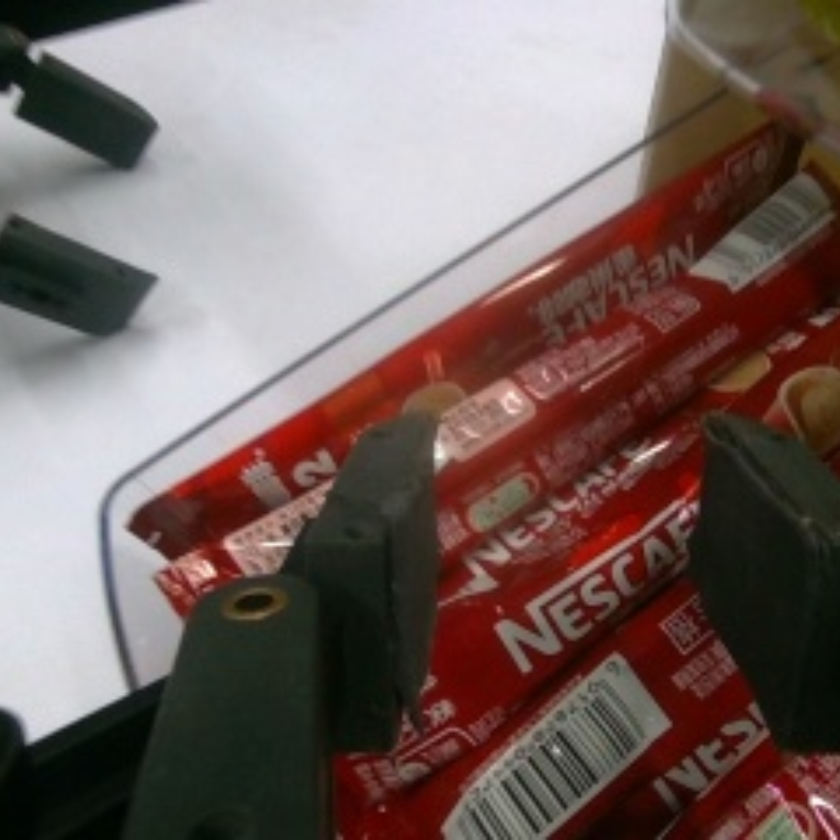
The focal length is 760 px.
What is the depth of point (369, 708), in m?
0.069
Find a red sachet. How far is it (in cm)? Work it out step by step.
Position in the image: (631, 253)
Edge pixels: (150, 544), (797, 153)
Size in pixels = sqrt((797 - 150)**2 + (544 - 153)**2) = 756 px
True size ~ 14.3 cm
Depth = focal length * true size / size in pixels = 760 * 14.3 / 756 = 14.4 cm
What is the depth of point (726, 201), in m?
0.150
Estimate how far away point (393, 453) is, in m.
0.087
